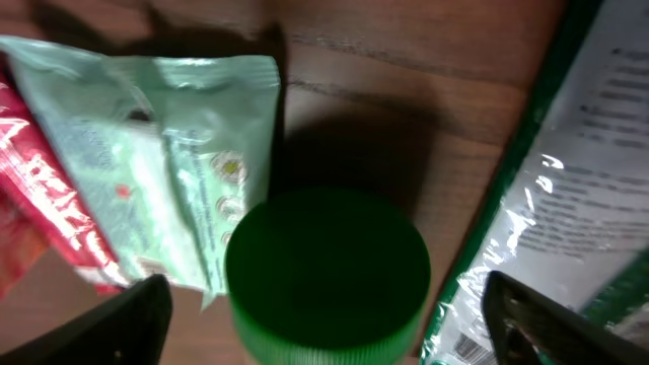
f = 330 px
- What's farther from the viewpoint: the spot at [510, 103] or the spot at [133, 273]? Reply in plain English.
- The spot at [133, 273] is the more distant one.
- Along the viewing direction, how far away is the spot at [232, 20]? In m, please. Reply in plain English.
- That's 0.096 meters.
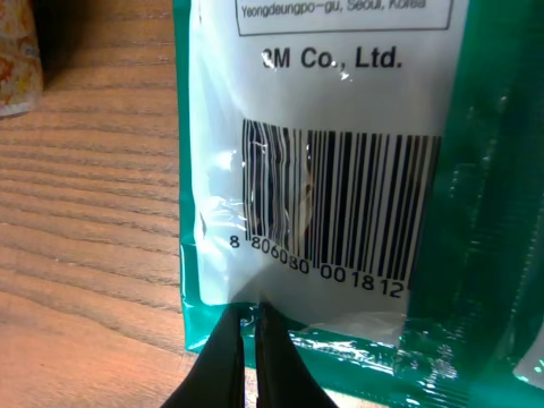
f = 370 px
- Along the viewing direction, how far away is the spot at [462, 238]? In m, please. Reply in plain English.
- That's 0.072 meters.
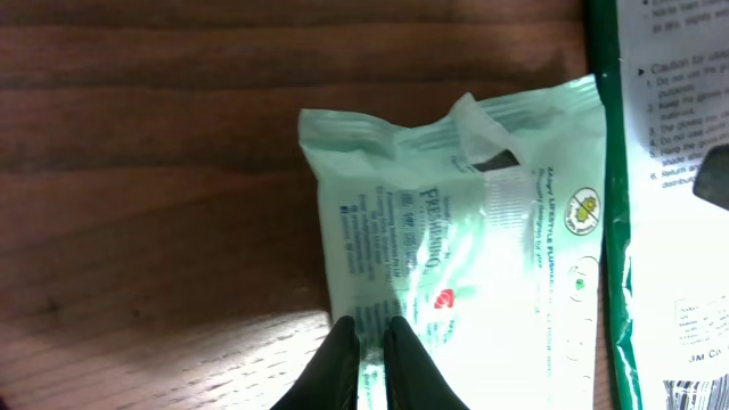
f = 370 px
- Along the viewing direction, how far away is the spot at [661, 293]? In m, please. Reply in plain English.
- That's 0.125 meters.
